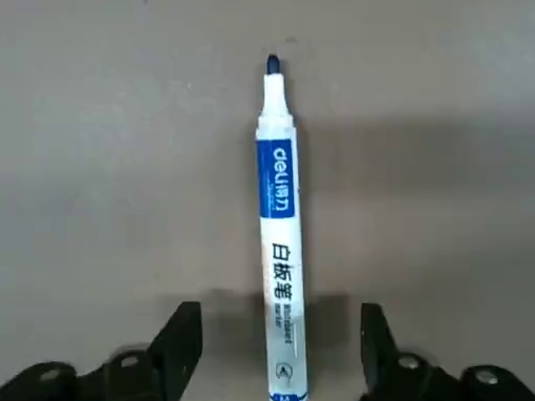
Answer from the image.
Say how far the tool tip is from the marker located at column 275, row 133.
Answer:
It's 0.071 meters.
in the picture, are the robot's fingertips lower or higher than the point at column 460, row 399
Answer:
In the picture, the robot's fingertips appear higher than the point at column 460, row 399.
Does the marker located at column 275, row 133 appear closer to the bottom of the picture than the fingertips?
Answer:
No.
